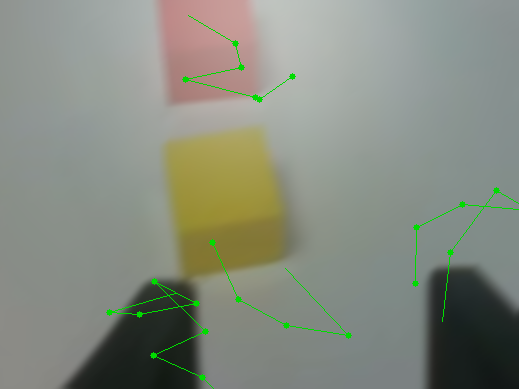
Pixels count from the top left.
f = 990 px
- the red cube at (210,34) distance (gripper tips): 30.1 cm
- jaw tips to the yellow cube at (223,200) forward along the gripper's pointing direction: 22.3 cm
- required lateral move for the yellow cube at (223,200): Left
